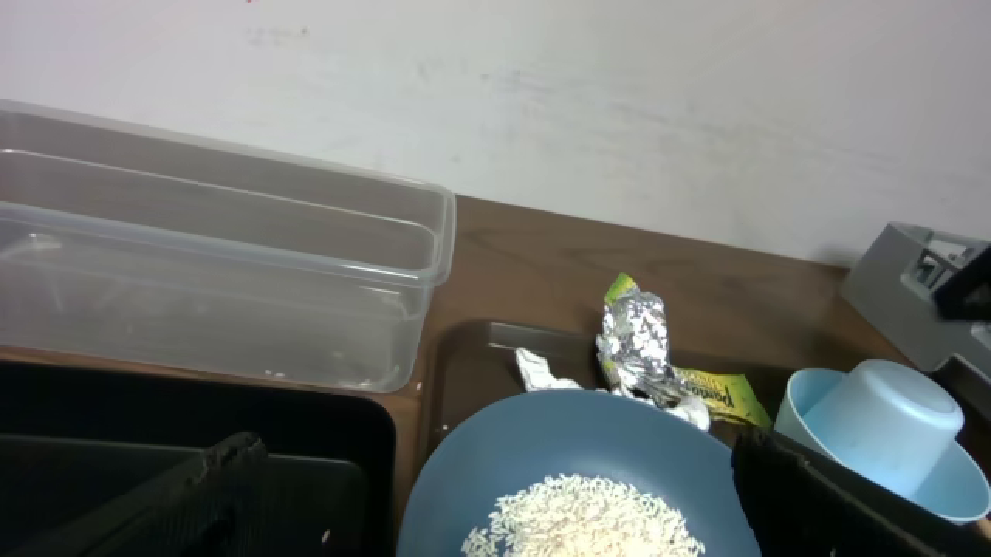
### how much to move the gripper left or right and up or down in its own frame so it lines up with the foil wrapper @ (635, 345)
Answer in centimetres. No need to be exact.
Shift 10 centimetres right and 13 centimetres down.

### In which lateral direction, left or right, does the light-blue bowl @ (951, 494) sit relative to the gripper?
Easy: right.

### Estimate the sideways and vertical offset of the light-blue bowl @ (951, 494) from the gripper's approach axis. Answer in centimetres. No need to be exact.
You'd move 28 centimetres right and 18 centimetres down.

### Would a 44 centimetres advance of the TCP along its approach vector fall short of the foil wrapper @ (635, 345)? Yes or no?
No

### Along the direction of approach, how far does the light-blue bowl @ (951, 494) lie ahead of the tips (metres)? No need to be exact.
0.15 metres along the approach axis.

